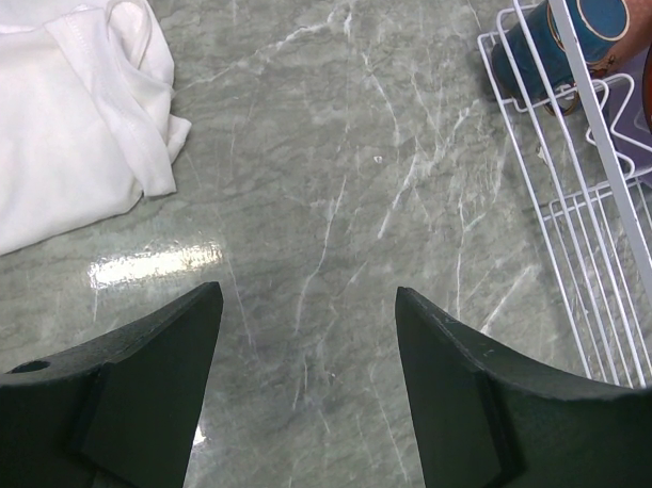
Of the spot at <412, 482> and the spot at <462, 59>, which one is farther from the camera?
The spot at <462, 59> is further.
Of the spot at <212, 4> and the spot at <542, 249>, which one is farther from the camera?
The spot at <542, 249> is further.
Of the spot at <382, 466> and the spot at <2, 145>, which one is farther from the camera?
The spot at <382, 466> is further.
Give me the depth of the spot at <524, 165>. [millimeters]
I'd say 386mm.
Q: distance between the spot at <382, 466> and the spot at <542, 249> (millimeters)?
Just about 245mm.
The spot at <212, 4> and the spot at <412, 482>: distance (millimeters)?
Around 412mm.
